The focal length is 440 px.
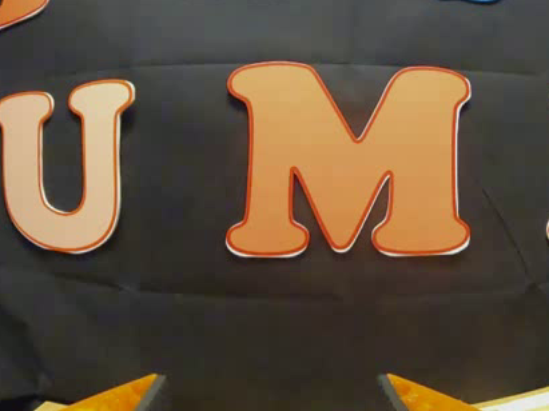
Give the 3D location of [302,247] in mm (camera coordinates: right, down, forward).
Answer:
(43, 73, 647)

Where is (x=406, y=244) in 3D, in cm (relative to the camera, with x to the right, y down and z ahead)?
(20.7, 7.1, 64.2)

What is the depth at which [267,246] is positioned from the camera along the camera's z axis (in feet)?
2.120

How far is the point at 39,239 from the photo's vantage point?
26.85 inches

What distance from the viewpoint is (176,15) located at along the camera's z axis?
641mm

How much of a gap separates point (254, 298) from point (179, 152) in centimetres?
28.8

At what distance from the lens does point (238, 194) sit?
653 millimetres

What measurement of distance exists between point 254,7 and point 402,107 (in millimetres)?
310

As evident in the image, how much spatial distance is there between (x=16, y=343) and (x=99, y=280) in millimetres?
294

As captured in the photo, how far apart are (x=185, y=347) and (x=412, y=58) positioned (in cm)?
67.1

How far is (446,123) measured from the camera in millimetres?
634

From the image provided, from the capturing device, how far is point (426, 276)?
66.4cm

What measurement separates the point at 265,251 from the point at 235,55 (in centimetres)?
35.5

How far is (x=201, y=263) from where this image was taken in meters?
0.665

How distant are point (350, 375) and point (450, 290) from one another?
9.43 inches

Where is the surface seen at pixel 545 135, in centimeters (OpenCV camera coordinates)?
(48.5, -13.5, 64.3)

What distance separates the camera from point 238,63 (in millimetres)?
640

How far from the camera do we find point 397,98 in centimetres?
63.0
